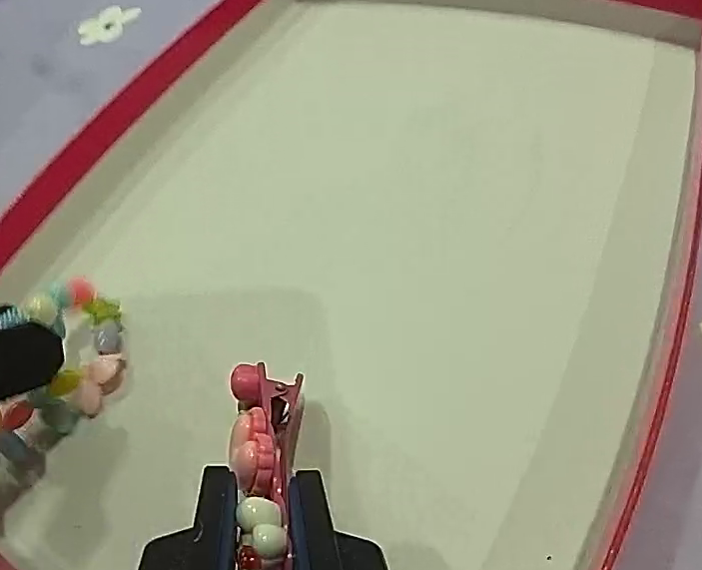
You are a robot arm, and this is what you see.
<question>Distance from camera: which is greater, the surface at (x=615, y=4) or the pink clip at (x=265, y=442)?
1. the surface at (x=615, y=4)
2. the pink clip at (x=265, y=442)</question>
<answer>1</answer>
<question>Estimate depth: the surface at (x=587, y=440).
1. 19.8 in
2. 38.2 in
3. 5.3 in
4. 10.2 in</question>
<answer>3</answer>
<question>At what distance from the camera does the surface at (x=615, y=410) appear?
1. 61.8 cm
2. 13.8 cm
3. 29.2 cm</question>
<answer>2</answer>
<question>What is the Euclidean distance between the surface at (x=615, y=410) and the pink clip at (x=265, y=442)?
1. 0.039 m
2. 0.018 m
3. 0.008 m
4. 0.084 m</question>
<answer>4</answer>
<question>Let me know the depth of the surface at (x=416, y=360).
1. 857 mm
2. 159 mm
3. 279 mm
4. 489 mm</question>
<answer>2</answer>
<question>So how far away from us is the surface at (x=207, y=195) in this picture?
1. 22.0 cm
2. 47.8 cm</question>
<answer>1</answer>
